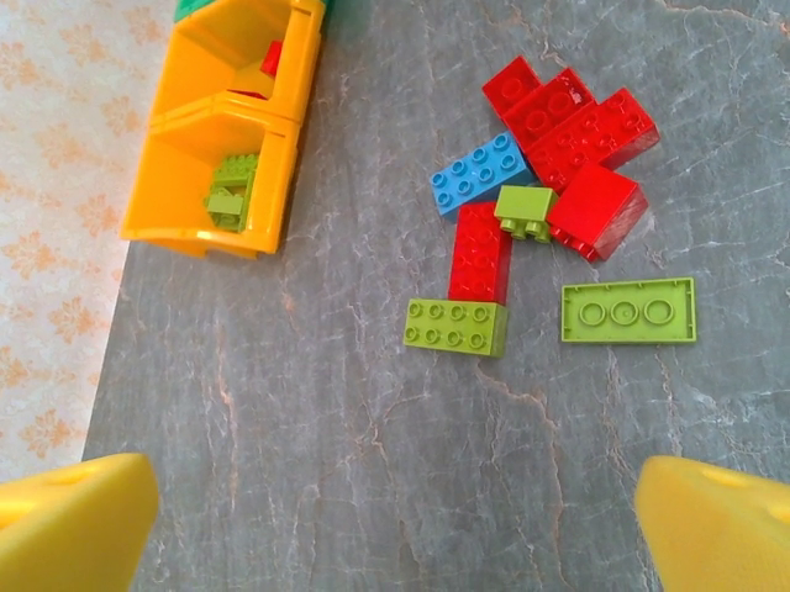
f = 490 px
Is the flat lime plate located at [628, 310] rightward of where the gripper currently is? Yes.
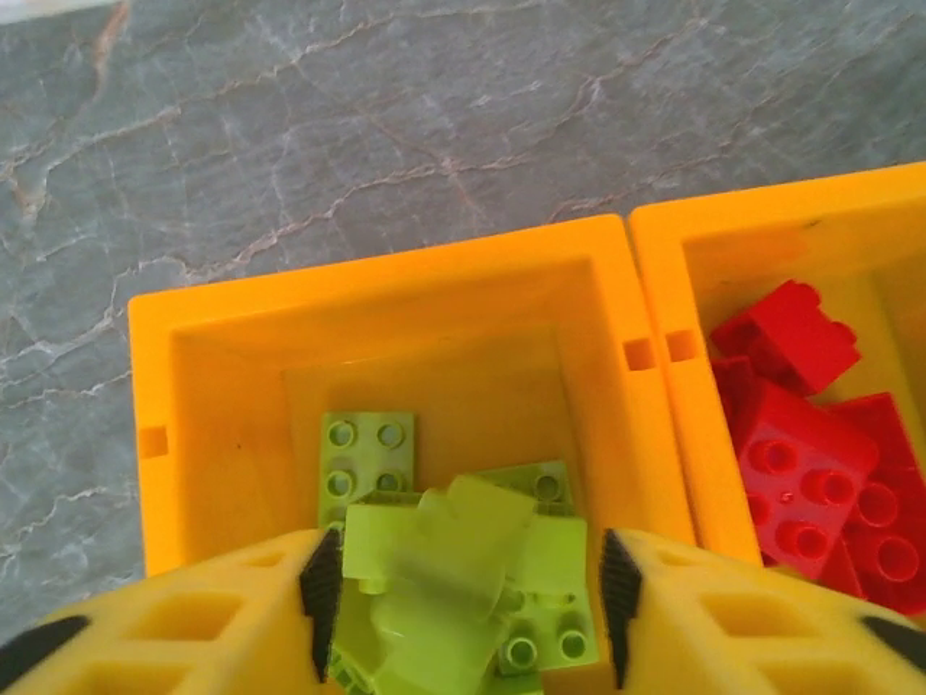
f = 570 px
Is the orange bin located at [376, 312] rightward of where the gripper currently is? No.
